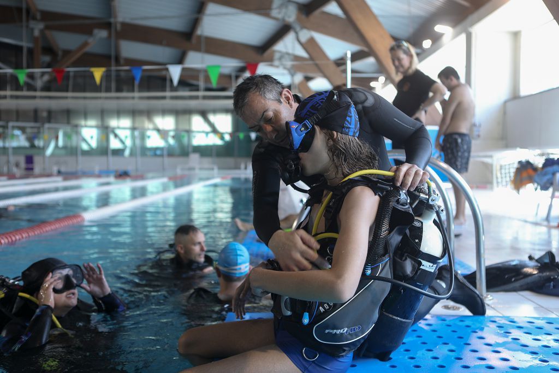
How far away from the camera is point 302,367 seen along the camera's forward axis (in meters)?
1.41

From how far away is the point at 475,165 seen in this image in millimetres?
13195

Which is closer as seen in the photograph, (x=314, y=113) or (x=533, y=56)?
(x=314, y=113)

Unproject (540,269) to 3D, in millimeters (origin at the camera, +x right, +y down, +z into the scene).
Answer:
(1531, 487, 2730)

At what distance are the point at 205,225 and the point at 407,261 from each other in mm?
4918

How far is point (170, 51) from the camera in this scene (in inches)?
790

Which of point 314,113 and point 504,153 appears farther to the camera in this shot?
point 504,153

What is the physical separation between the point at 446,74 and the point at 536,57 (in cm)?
639

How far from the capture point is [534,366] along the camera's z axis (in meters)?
1.67

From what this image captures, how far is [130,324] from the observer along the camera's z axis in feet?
8.39

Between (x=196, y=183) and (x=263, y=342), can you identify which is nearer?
(x=263, y=342)

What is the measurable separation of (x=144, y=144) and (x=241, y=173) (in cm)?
558

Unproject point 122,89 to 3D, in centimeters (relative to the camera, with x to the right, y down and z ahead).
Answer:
(-814, -501, 2412)

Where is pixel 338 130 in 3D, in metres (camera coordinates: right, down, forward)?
(0.18, -0.17, 1.41)

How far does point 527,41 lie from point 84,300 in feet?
35.3

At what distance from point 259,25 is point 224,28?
61.3 inches

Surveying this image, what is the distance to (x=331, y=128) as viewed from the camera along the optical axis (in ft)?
4.65

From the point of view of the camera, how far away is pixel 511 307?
8.04 feet

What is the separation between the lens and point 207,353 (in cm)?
185

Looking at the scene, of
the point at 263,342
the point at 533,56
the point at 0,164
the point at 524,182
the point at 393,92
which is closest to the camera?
the point at 263,342

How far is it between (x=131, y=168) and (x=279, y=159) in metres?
23.2

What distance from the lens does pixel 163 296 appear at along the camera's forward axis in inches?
122

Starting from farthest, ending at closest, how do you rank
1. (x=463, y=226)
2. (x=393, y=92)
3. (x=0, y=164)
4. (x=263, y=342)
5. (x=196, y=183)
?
(x=0, y=164) → (x=393, y=92) → (x=196, y=183) → (x=463, y=226) → (x=263, y=342)
